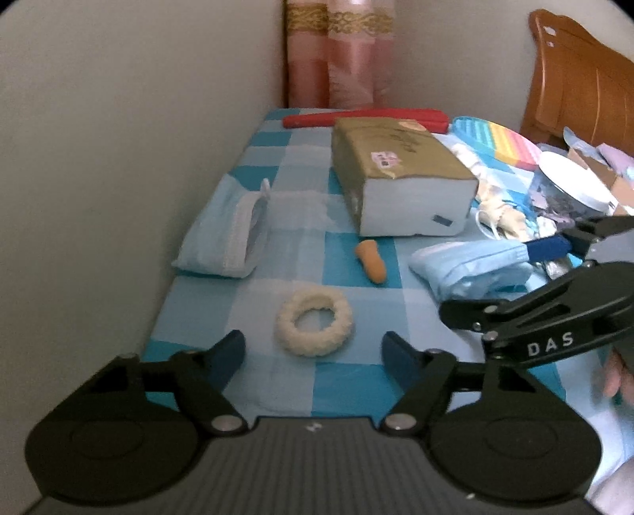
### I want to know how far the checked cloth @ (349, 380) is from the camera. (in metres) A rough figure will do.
0.15 metres

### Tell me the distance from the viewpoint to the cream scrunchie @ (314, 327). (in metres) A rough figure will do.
0.17 metres

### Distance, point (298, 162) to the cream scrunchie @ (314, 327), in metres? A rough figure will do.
0.21 metres

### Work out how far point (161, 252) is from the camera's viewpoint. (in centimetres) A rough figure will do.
18 centimetres

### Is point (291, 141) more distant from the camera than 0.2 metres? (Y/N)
Y

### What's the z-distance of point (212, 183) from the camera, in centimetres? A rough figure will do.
26 centimetres

